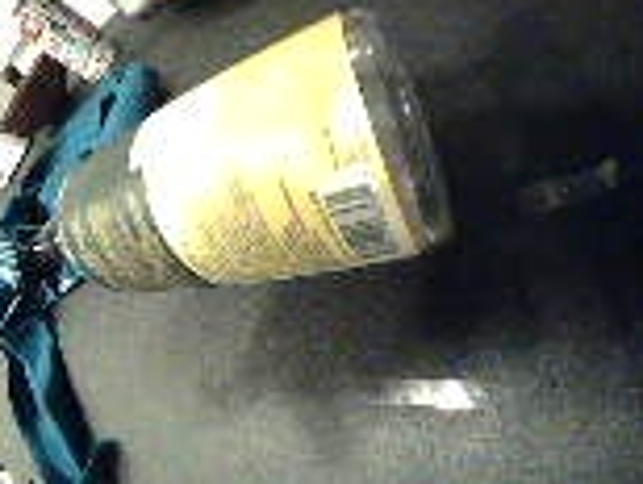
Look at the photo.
Q: Looking from the camera, how much further away is point 131,118 than point 453,352?
A: About 4.0 inches.
Q: How far away does point 298,52 sit from the point where this was shot?
A: About 2.1 inches.
Q: Straight-line distance, point 298,52 to point 106,114?
A: About 13.8 inches.
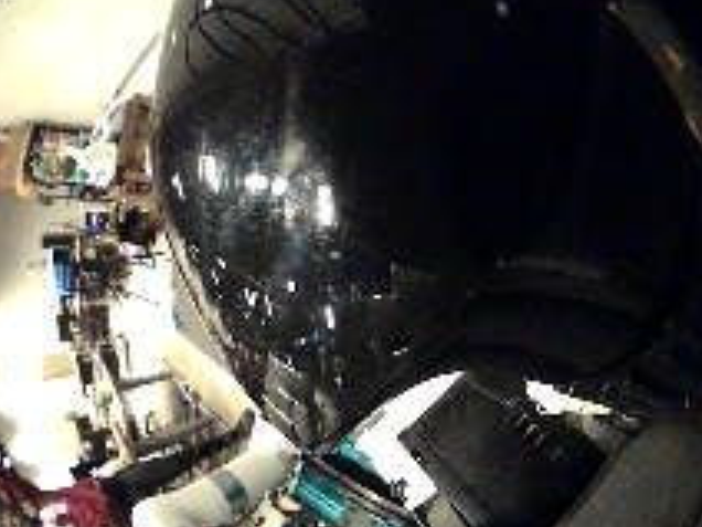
Q: Looking from the camera, how much further away is point 147,412 than point 286,505?
A: About 78.2 inches.
Q: How far away does point 114,465 sit from the point where this was shot?
A: About 34.0 inches.
Q: Straight-line distance, point 167,462 to point 286,505?
A: About 40.9 inches.
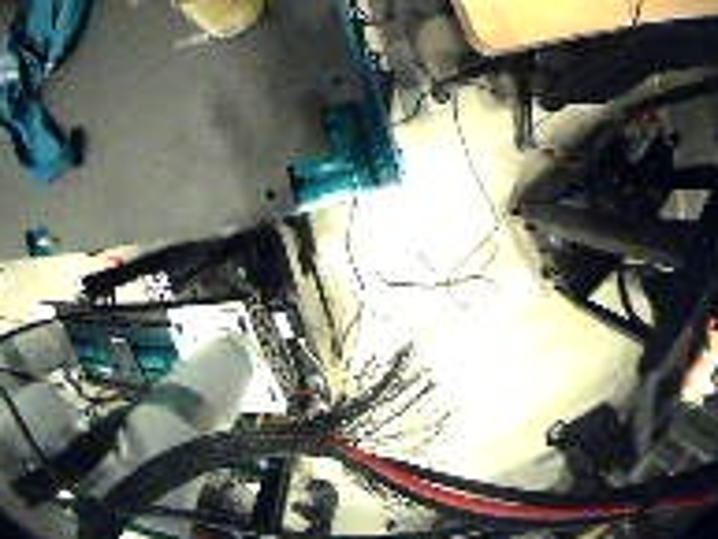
Q: Looking from the camera, how much further away is point 236,310 than point 180,232?
A: About 4.4 inches.
Q: How far away does point 325,243 sit from the point where this was shot?
A: About 44.2 inches.
Q: Straight-line distance, point 325,243 to point 236,310?
A: About 29.6 inches.
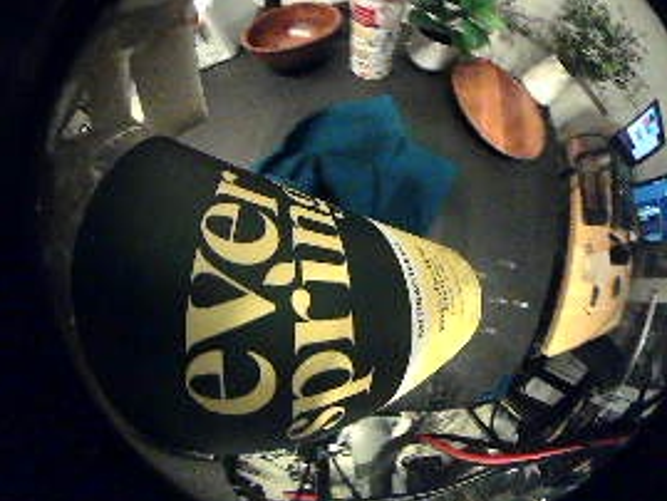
Q: How far away does point 425,105 sit from the point where this was shot?
A: About 9.8 inches.
Q: Straight-line distance, point 345,202 to point 390,53?
A: About 10.7 inches.
